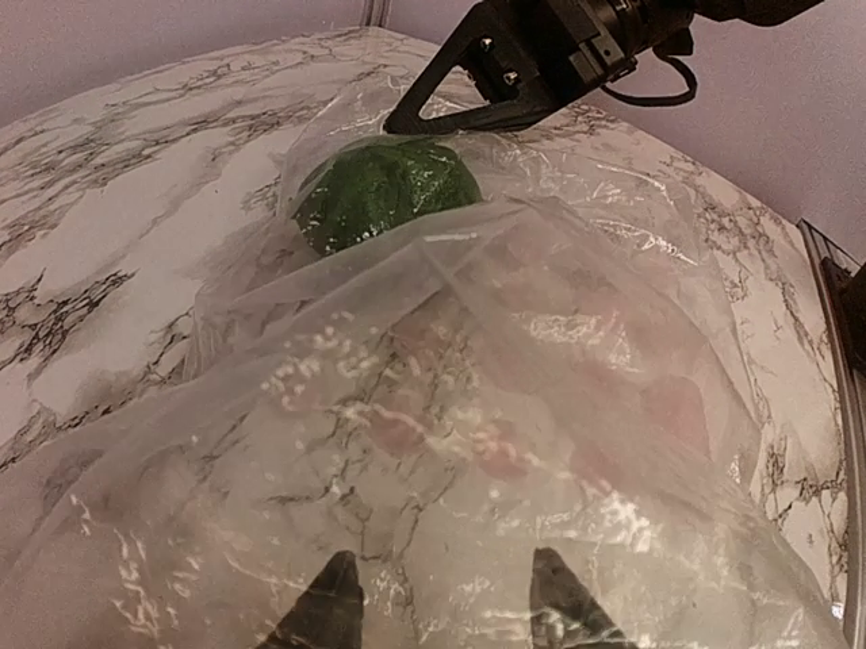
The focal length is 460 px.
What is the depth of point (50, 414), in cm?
13.0
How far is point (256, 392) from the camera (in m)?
0.161
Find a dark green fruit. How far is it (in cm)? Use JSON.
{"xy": [380, 183], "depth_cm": 18.6}
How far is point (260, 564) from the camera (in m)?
0.121
